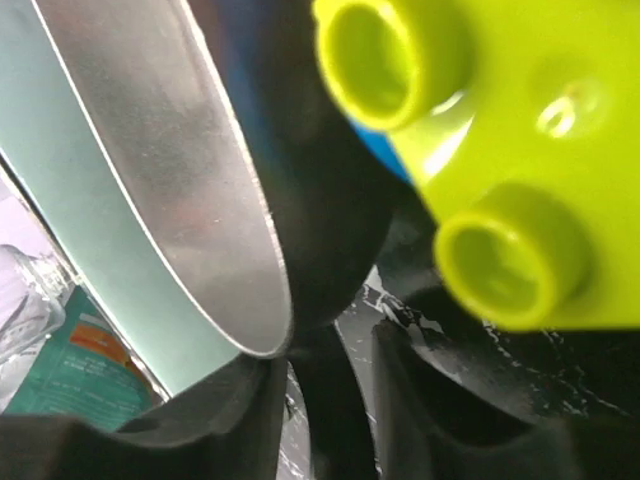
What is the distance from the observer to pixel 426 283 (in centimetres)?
11.7

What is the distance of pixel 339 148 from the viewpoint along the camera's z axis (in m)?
0.058

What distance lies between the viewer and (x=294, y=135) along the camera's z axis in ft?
0.180

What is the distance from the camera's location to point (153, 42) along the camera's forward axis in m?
0.120

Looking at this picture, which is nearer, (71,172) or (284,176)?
(284,176)

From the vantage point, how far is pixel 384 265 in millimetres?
128

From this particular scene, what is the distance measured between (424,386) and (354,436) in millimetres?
19

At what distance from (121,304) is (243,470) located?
0.227 meters

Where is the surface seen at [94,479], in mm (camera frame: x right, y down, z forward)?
(-16, 17, 34)

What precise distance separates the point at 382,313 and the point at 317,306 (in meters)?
0.080

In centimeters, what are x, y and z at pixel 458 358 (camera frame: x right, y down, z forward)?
(3.5, 3.0, 12.4)

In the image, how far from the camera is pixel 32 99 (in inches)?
9.01

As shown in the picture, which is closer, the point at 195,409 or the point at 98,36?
the point at 195,409

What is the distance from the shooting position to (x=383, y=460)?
10.4cm

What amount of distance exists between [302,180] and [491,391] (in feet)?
0.293

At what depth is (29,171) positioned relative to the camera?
0.762ft

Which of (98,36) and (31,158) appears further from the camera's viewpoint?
(31,158)

